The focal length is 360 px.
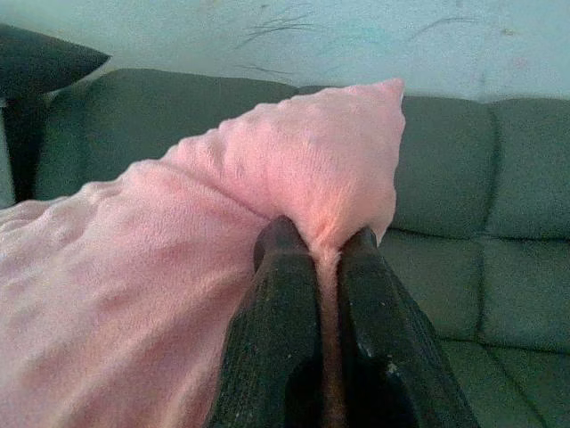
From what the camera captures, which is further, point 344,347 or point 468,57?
point 468,57

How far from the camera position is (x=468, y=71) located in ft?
2.96

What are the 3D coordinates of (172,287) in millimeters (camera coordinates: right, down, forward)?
(-28, 20, 90)

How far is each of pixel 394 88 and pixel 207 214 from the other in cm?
12.0

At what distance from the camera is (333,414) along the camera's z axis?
6.4 centimetres

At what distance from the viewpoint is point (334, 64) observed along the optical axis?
91.7cm

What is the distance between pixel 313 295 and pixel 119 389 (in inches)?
1.71

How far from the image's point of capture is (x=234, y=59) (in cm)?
93.8

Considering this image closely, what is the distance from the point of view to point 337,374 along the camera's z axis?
2.63 inches

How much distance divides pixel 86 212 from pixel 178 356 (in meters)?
0.08

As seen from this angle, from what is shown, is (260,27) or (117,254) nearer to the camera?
(117,254)

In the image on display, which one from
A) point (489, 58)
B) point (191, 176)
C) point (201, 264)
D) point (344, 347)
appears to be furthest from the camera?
point (489, 58)

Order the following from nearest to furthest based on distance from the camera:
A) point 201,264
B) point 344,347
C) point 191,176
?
point 344,347 → point 201,264 → point 191,176

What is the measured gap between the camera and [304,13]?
0.89 m

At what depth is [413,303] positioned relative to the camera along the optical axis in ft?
0.23

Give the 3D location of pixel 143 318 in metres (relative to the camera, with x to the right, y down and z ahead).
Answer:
(-0.032, 0.025, 0.083)

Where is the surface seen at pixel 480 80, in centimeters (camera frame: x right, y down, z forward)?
(49.0, -32.1, 90.6)

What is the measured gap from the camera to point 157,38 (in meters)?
0.94

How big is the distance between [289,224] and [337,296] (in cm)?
2.8

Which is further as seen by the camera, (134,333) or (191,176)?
(191,176)

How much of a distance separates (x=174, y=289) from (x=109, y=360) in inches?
0.81

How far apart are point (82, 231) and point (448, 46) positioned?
981mm

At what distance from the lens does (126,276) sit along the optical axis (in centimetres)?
9.2
